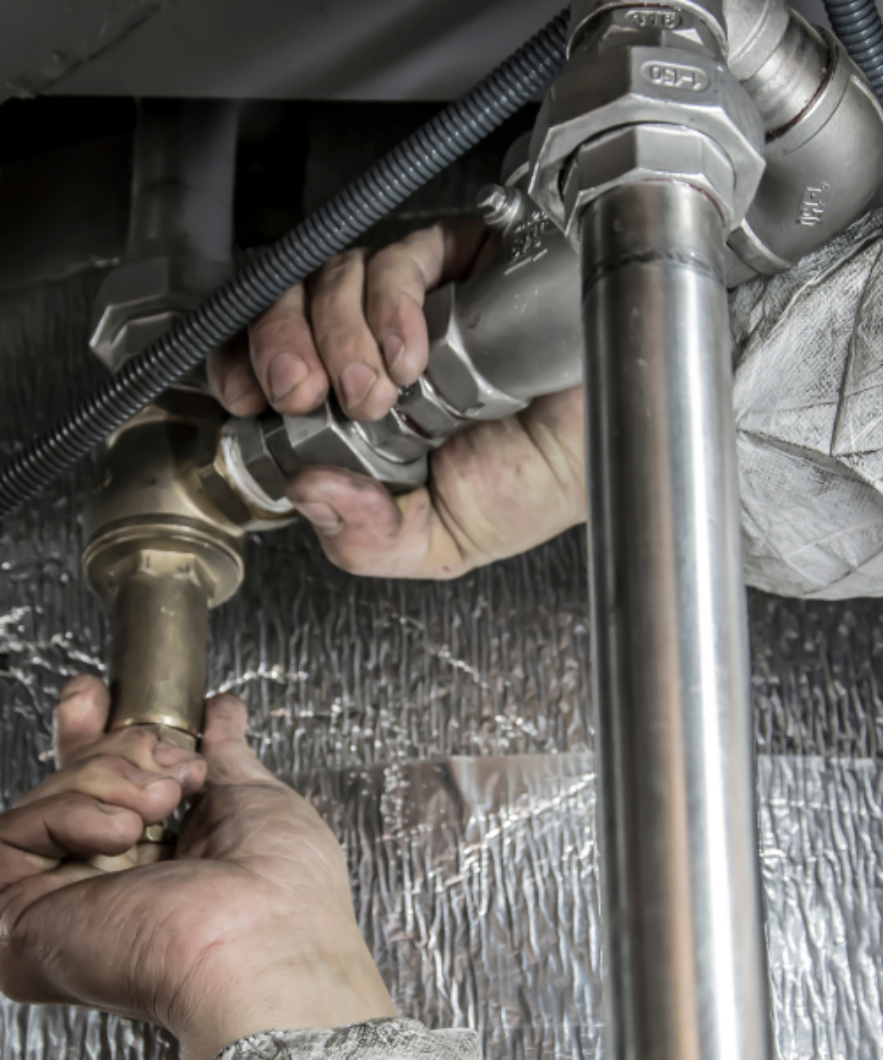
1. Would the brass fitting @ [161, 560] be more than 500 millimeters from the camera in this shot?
yes
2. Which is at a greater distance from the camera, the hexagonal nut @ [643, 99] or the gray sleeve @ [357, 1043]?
the gray sleeve
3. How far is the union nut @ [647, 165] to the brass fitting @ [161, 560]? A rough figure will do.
444 millimeters
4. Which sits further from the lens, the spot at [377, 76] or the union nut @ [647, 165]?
the spot at [377, 76]
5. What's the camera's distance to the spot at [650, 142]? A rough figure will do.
602 millimeters
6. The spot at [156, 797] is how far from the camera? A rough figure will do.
849 millimeters
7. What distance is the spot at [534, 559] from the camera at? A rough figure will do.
1045 millimeters
